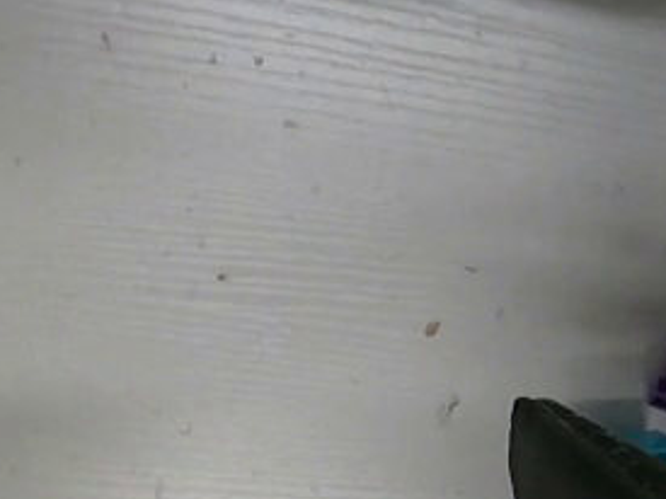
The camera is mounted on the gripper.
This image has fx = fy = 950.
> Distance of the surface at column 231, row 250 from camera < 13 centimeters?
nope
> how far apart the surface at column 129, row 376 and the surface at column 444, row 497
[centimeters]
11.4 centimeters
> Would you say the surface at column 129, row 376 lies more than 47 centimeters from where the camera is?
nope
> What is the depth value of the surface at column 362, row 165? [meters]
0.290 meters
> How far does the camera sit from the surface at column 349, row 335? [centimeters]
29.4 centimeters
